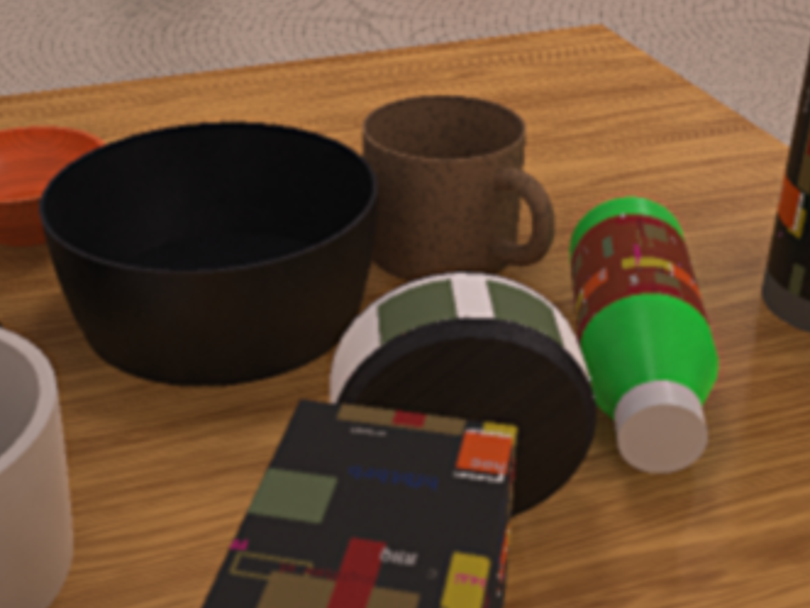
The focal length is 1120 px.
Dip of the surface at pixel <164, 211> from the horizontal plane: 79°
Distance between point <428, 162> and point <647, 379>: 0.146 meters
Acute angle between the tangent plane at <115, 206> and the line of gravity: 8°
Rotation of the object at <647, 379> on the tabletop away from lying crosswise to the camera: 86°
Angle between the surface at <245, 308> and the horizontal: 85°
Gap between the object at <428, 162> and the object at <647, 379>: 0.008 meters
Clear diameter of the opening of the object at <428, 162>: 0.072 meters
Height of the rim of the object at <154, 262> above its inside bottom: 0.055 meters
